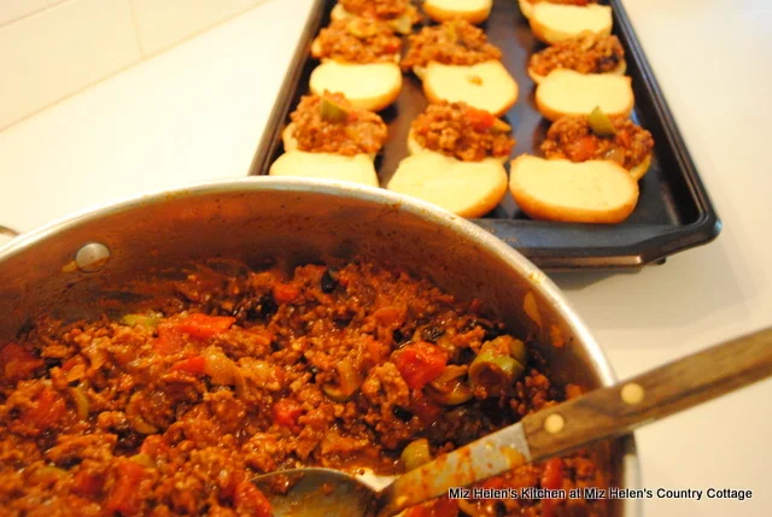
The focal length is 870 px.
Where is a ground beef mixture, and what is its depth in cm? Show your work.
Location: (596, 146)
Endpoints: (545, 139), (653, 145)
Span in pixels = √((653 − 545)² + (145 − 139)²) = 108 px
Real span ≈ 7.7 cm
Distance = focal length × real span / span in pixels = 870 × 7.7 / 108 = 62.0 cm
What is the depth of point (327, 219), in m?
0.457
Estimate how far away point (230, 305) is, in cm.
48.0
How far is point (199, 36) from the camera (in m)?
0.782
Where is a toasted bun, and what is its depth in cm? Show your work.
Location: (573, 189)
Endpoints: (509, 182), (637, 198)
Span in pixels = √((637 − 509)² + (198 − 182)²) = 129 px
Real span ≈ 8.6 cm
Distance = focal length × real span / span in pixels = 870 × 8.6 / 129 = 58.0 cm
